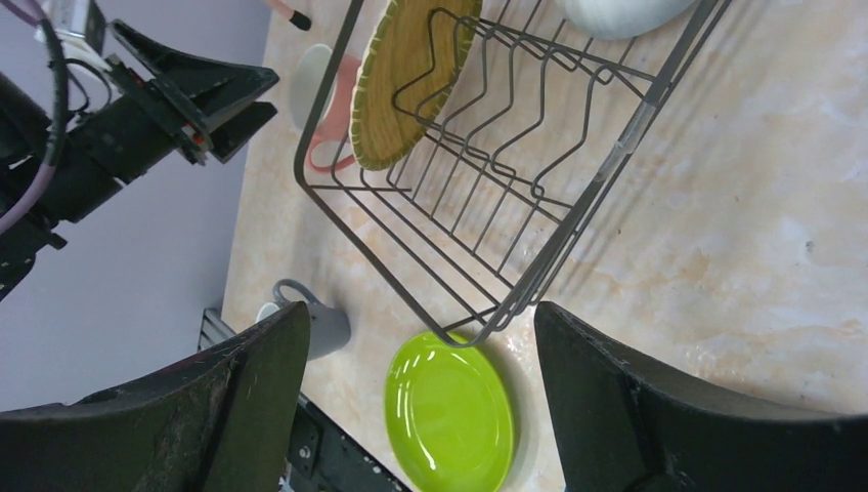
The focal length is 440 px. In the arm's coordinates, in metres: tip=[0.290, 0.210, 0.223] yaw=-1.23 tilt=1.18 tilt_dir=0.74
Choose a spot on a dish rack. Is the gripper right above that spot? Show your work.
Dish rack: pixel (505, 274)
Going straight down, the gripper lands at: (633, 314)
Offset right in the image ≈ -0.102 m
Offset up in the image ≈ 0.034 m
Image right, in the arm's axes = (cos(yaw), sin(yaw)) = (cos(-1.23), sin(-1.23)) = (0.334, -0.942)
Image up, in the arm's axes = (-sin(yaw), cos(yaw)) = (0.942, 0.334)
Move = offset right · image right + offset up · image up = -0.102 · (0.334, -0.942) + 0.034 · (0.942, 0.334) = (-0.002, 0.107) m
New position = tip + move = (0.290, 0.210) + (-0.002, 0.107) = (0.288, 0.317) m
Length of the move = √((-0.002)² + 0.107²) = 0.107 m
Lined up (within 0.02 m)? 0.107 ≥ 0.02, so no
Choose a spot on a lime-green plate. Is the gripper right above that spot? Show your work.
Lime-green plate: pixel (450, 429)
Going straight down, the gripper lands at: (633, 314)
Offset right in the image ≈ -0.166 m
Offset up in the image ≈ -0.102 m
Image right, in the arm's axes = (cos(yaw), sin(yaw)) = (cos(-1.23), sin(-1.23)) = (0.334, -0.942)
Image up, in the arm's axes = (-sin(yaw), cos(yaw)) = (0.942, 0.334)
Move = offset right · image right + offset up · image up = -0.166 · (0.334, -0.942) + (-0.102) · (0.942, 0.334) = (-0.152, 0.122) m
New position = tip + move = (0.290, 0.210) + (-0.152, 0.122) = (0.138, 0.332) m
Length of the move = √((-0.152)² + 0.122²) = 0.195 m
Lined up (within 0.02 m)? 0.195 ≥ 0.02, so no
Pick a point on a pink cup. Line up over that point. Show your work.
Pink cup: pixel (333, 127)
Going straight down, the gripper lands at: (633, 314)
Offset right in the image ≈ -0.216 m
Offset up in the image ≈ 0.165 m
Image right, in the arm's axes = (cos(yaw), sin(yaw)) = (cos(-1.23), sin(-1.23)) = (0.334, -0.942)
Image up, in the arm's axes = (-sin(yaw), cos(yaw)) = (0.942, 0.334)
Move = offset right · image right + offset up · image up = -0.216 · (0.334, -0.942) + 0.165 · (0.942, 0.334) = (0.083, 0.259) m
New position = tip + move = (0.290, 0.210) + (0.083, 0.259) = (0.373, 0.469) m
Length of the move = √(0.083² + 0.259²) = 0.272 m
Lined up before moving (within 0.02 m)? 0.272 ≥ 0.02, so no
